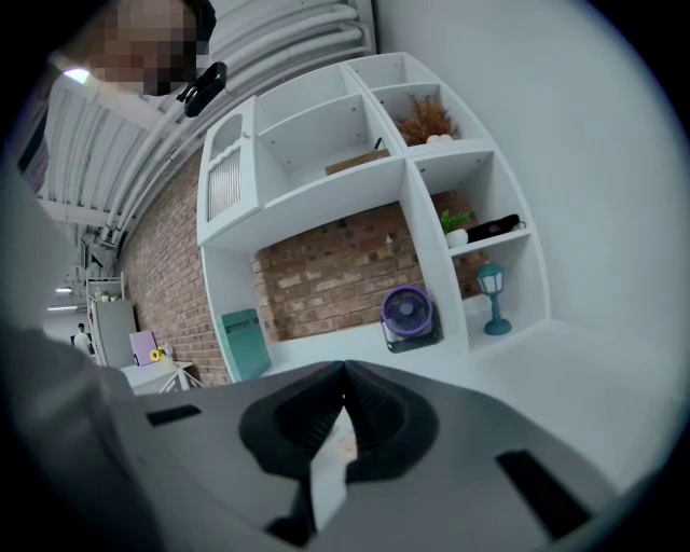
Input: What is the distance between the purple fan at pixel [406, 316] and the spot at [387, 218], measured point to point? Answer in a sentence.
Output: It's about 0.413 metres.
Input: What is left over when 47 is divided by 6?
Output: The remainder is 5, because 6 times 7 is 42.
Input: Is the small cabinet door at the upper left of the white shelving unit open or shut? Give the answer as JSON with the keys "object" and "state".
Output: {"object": "small cabinet door", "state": "shut"}
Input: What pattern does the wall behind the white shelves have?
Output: Reddish-brown brick pattern
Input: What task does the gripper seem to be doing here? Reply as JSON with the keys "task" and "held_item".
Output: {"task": "holding a thin item in front of a shelving unit, perhaps to put it somewhere", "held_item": "a thin, pale, flat object"}
